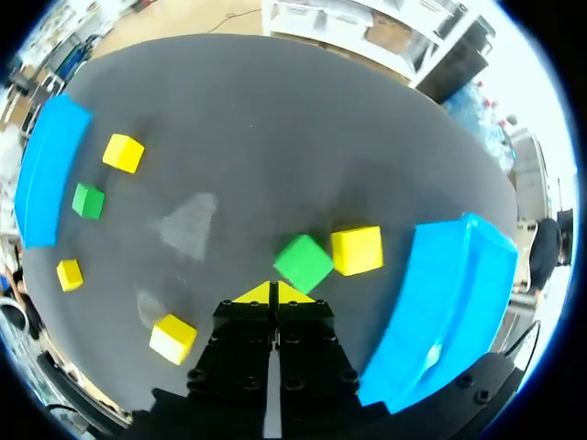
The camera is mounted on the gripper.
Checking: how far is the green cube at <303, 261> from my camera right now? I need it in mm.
121 millimetres

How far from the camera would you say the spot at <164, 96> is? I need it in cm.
16.1 centimetres

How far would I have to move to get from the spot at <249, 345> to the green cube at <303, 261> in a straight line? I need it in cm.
6.7 centimetres

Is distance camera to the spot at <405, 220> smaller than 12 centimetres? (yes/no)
no

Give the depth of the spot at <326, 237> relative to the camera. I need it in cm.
15.1 centimetres

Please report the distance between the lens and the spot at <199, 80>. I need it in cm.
16.3 centimetres

